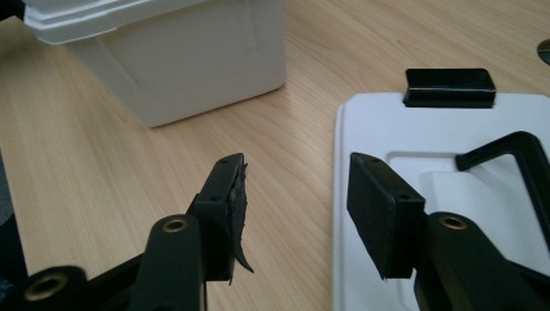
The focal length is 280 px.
### what length is the black latch
In centimeters, please. No need to be exact.
7 centimeters

### So how far is the black handle at (520, 144) from the black latch at (449, 86)? In centimeters, please. No need to be exact.
8 centimeters

### What depth does the camera see the black handle at? In centimeters, please. No need to be exact.
17 centimeters

